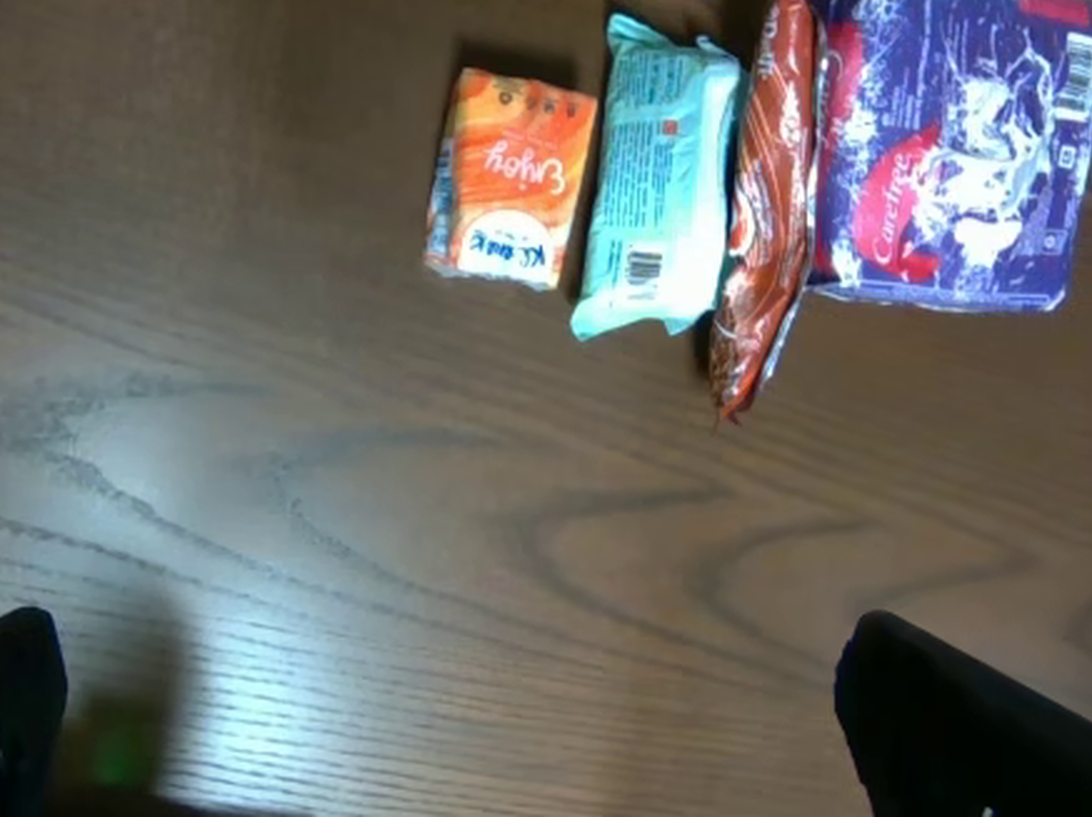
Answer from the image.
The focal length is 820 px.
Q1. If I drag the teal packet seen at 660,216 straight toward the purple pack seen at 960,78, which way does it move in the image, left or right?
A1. right

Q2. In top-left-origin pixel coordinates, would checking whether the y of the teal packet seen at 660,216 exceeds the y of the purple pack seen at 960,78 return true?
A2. yes

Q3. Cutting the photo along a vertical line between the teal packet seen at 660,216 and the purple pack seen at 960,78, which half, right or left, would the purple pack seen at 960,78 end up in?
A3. right

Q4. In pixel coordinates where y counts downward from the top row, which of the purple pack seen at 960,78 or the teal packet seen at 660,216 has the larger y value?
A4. the teal packet

